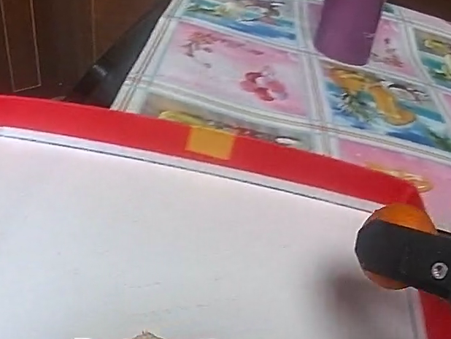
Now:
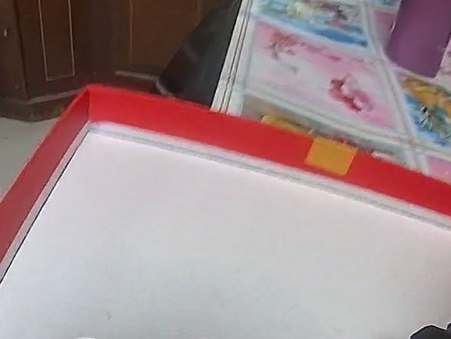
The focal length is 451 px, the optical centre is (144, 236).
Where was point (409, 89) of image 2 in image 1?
[333, 77]
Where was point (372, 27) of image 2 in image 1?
[304, 20]
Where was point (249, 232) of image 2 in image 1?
[124, 217]
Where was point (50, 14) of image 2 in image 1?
[14, 26]
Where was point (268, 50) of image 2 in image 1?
[184, 48]
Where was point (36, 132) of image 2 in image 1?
hidden
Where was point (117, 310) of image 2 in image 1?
out of view
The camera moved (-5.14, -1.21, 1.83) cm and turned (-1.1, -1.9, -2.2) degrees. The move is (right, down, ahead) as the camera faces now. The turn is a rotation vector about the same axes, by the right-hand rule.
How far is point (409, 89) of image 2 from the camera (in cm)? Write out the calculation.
Same point in image 1: (333, 77)
Lens distortion: too large to triangulate
Estimated depth: about 35.3 cm
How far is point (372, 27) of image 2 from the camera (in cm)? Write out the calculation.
Same point in image 1: (304, 20)
Lens distortion: too large to triangulate
Estimated depth: about 44.3 cm
